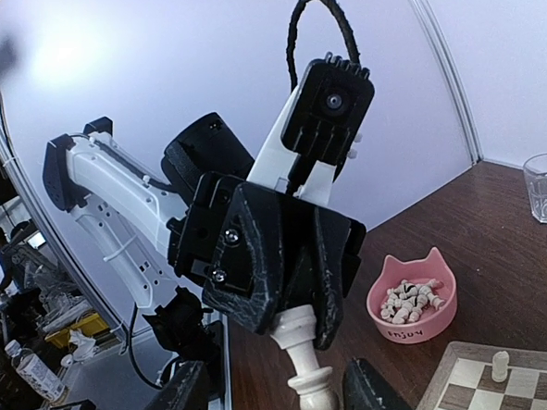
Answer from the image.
How much distance separates the camera from the point at [482, 299]?
34.3 cm

How far is the point at [314, 106] located from the point at [509, 43]?
58.4 cm

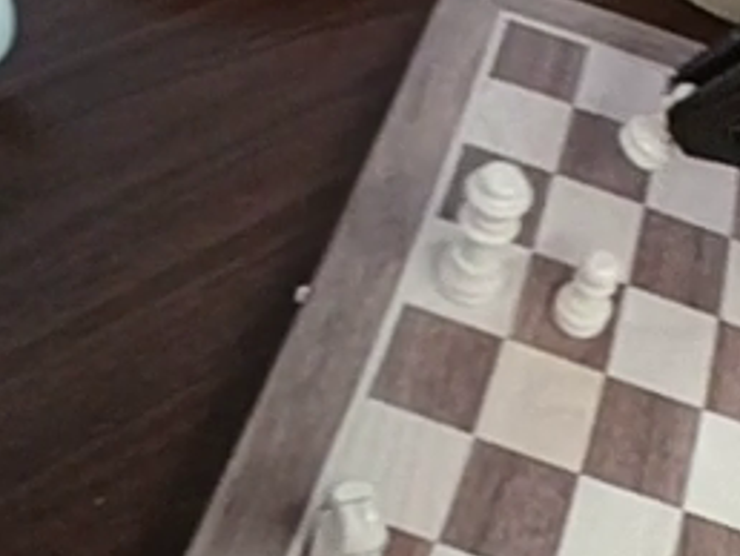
How much distance separates the camera from the point at [623, 525]?
23.9 cm

How far is the point at [623, 525] located from the point at [443, 497]?
4.8 cm

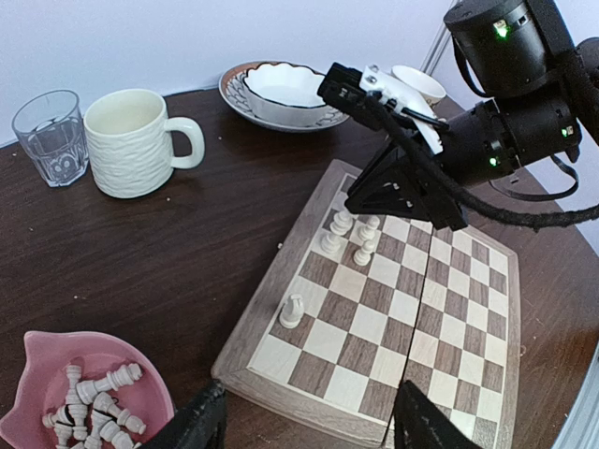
How much distance separates the camera from the point at [165, 356]?
22.9 cm

How far is the point at [418, 327] located from the point at [182, 311]?
21.5 cm

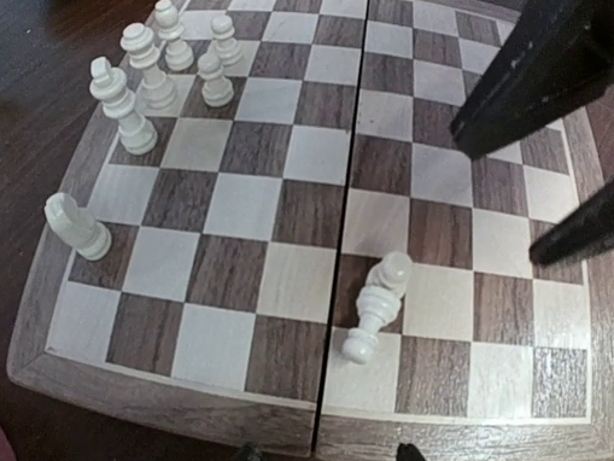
How much distance separates the camera from the point at [23, 89]?
24.7 cm

How far is the point at [299, 11] located from the point at [580, 327]?
23.5 cm

